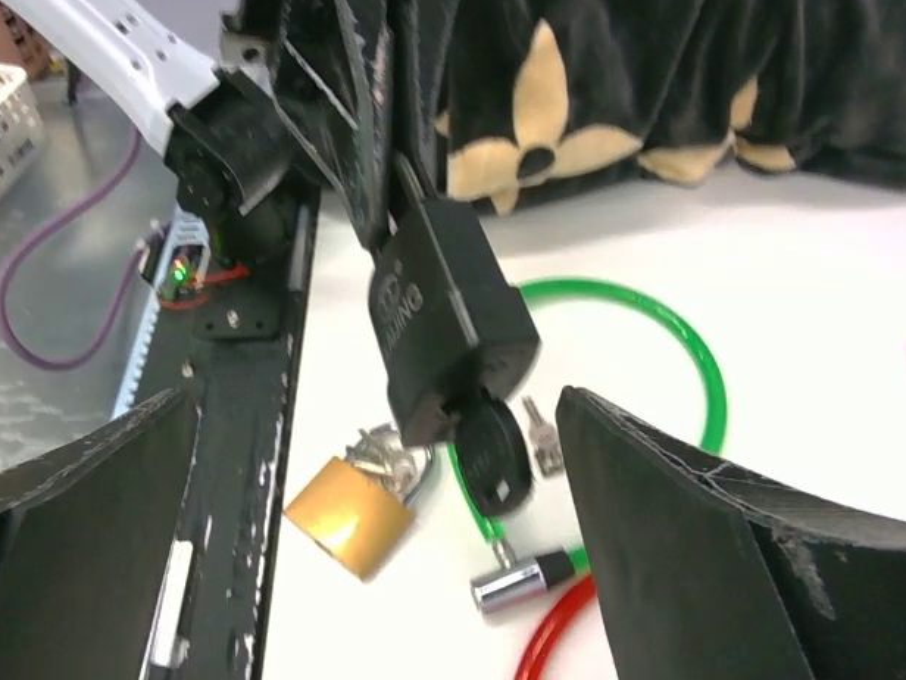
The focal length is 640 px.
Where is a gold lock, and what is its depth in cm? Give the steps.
Position in the image: (352, 517)
Endpoints: (310, 482), (392, 550)
Apparent size = sqrt((392 - 310)^2 + (550 - 482)^2) = 107 px
Real size: about 6.6 cm
Depth = focal length * real size / apparent size = 640 * 6.6 / 107 = 39.5 cm
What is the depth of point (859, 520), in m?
0.075
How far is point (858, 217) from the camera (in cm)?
51.5
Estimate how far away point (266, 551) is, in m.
0.397
